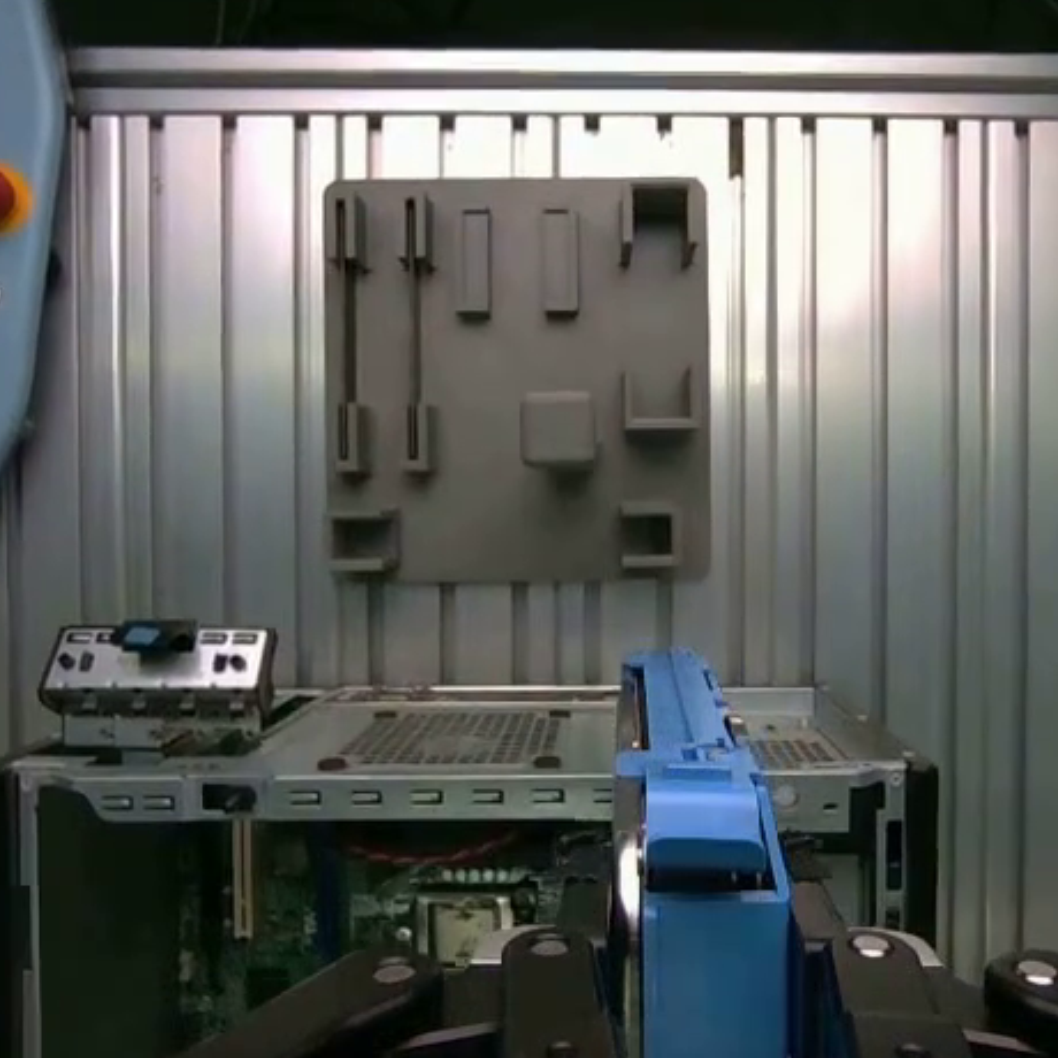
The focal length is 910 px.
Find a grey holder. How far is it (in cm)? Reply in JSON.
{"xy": [484, 350], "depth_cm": 48.9}
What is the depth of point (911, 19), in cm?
130.2
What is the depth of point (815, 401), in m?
0.502
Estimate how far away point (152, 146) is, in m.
0.495
